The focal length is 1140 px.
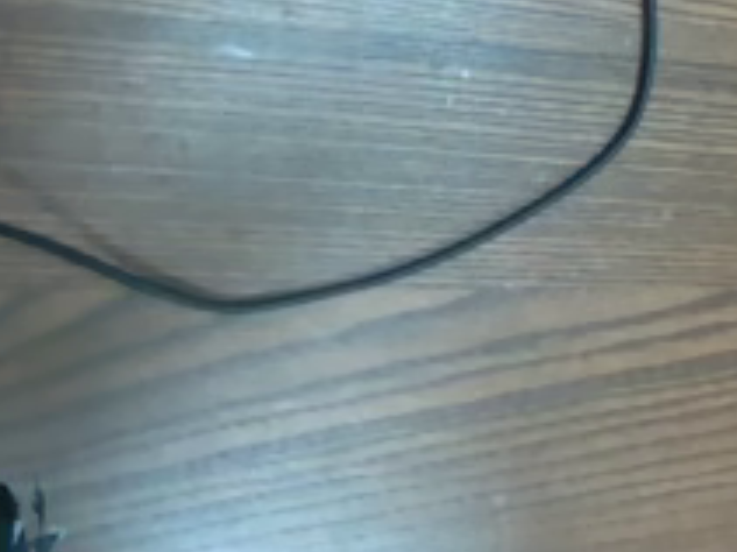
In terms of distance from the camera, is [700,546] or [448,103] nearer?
[448,103]

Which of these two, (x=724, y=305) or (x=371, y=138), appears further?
(x=724, y=305)

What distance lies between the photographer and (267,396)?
420 millimetres

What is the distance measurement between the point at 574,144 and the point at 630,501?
14.6 centimetres

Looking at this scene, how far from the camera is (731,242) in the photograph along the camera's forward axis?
440 millimetres

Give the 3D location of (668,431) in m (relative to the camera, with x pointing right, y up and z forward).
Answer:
(0.121, -0.063, 0.452)

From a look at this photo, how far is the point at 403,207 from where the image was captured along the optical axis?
1.360ft

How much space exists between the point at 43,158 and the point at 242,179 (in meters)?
0.063

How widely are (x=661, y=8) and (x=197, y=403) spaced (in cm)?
22.1

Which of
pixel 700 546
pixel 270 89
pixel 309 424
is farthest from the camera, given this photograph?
pixel 700 546

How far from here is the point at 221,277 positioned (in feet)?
1.341

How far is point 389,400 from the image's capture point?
429 millimetres

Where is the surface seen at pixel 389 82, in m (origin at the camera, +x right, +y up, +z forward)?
(0.008, 0.069, 0.405)

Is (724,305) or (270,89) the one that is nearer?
(270,89)

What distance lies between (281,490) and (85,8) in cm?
17.9

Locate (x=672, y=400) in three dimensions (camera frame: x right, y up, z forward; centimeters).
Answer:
(12.2, -5.0, 44.9)

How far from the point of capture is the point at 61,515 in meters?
0.416

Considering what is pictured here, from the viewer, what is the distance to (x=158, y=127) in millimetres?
395

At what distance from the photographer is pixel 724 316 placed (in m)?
0.446

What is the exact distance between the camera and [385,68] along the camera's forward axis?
403 mm

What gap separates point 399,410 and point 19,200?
0.148 meters

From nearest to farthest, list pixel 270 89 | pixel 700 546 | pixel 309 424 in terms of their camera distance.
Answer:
1. pixel 270 89
2. pixel 309 424
3. pixel 700 546

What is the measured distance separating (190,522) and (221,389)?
1.88 inches
